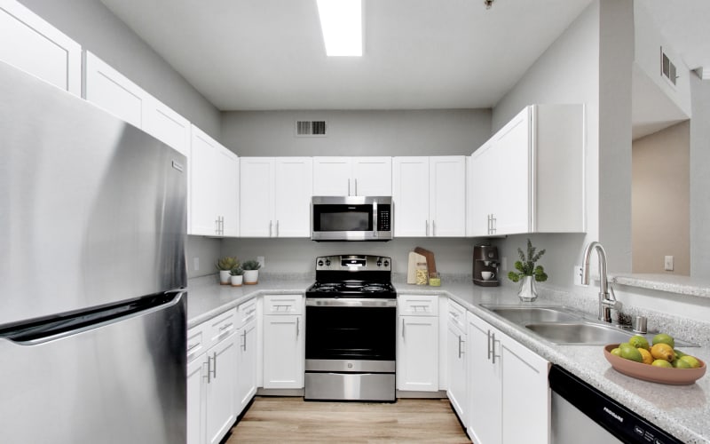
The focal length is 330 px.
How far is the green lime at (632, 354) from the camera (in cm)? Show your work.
Edges: (619, 351), (642, 356)
Actual span ~ 7.4 cm
Apparent span = sqrt((642 - 619)**2 + (356 - 351)**2) = 24 px
Depth = focal length * actual span / apparent span = 330 * 7.4 / 24 = 101.8 cm
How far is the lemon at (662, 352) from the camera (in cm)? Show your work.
Edges: (650, 352), (675, 352)
Actual span ~ 7.7 cm
Apparent span = 675 - 650 = 25 px
Depth = focal length * actual span / apparent span = 330 * 7.7 / 25 = 101.6 cm
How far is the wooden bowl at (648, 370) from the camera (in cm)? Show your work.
Edges: (603, 354), (705, 372)
Actual span ~ 31.4 cm
Apparent span = sqrt((705 - 603)**2 + (372 - 354)**2) = 104 px
Depth = focal length * actual span / apparent span = 330 * 31.4 / 104 = 99.6 cm
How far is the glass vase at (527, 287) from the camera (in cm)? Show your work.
Edges: (527, 275), (527, 302)
Actual span ~ 18.6 cm
Apparent span = 302 - 275 = 27 px
Depth = focal length * actual span / apparent span = 330 * 18.6 / 27 = 227.3 cm
